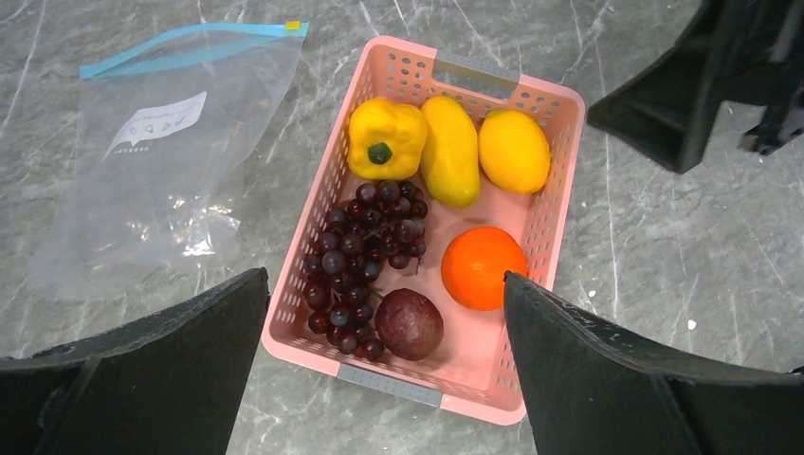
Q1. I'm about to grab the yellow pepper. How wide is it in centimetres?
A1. Approx. 6.7 cm.

